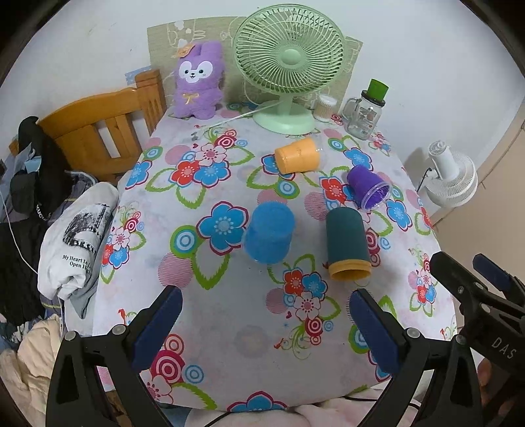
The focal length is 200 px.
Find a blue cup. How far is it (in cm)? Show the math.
Pixel: (269, 232)
Opposite edges: (248, 226), (291, 238)
Apparent size = sqrt((291 - 248)**2 + (238 - 226)**2) = 45 px
Physical size ~ 5.5 cm
Distance from the camera = focal length * physical size / apparent size = 200 * 5.5 / 45 = 24.4 cm
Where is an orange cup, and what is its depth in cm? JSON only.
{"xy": [297, 155], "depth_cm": 35.3}
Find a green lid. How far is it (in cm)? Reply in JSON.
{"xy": [378, 88], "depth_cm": 37.0}
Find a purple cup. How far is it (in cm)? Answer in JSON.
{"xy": [368, 186], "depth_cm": 33.0}
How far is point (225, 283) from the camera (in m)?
0.280
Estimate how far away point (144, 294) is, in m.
0.252
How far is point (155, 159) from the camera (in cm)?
38.6
